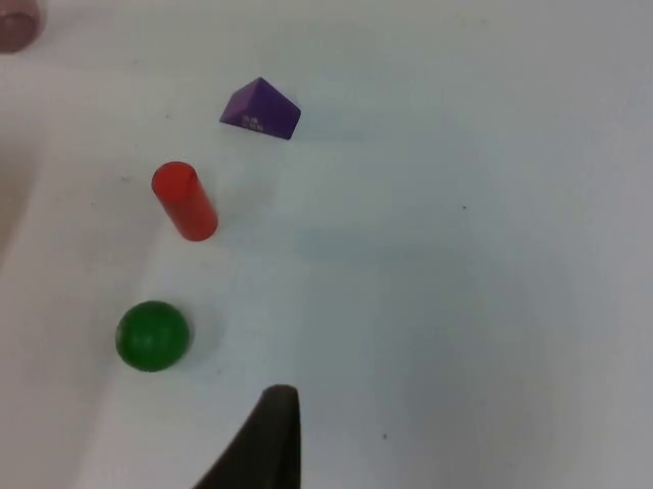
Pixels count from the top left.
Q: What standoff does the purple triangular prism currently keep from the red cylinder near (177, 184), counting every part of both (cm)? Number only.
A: 7.5
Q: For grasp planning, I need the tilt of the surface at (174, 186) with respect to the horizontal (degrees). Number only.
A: 5
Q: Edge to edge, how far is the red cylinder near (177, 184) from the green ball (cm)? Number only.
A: 5.6
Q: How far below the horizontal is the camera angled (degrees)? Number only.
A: 63
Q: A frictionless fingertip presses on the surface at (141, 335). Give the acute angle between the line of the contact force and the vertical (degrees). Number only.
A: 19
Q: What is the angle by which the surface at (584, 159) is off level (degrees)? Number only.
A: 0
